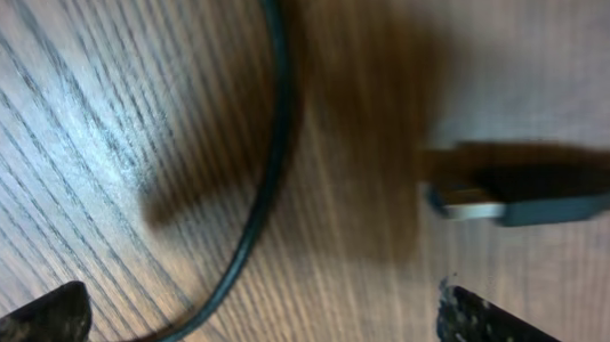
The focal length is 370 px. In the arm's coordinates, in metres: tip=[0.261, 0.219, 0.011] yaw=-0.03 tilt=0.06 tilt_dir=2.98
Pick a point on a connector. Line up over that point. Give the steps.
Connector: pixel (548, 193)
Where the gripper would land: (268, 255)
Error right in the picture ≈ 0.065 m
Error up in the picture ≈ 0.031 m
Picture right, in the arm's axes = (cos(yaw), sin(yaw)) = (cos(-0.03), sin(-0.03)) = (1.000, -0.030)
Picture up, in the arm's axes = (-sin(yaw), cos(yaw)) = (0.030, 1.000)
Move = error right · picture right + error up · picture up = 0.065 · (1.000, -0.030) + 0.031 · (0.030, 1.000) = (0.066, 0.029) m
New position = tip + move = (0.261, 0.219) + (0.066, 0.029) = (0.327, 0.248) m
Distance to move = √(0.066² + 0.029²) = 0.072 m
Lined up before moving (within 0.02 m)? 0.072 ≥ 0.02, so no
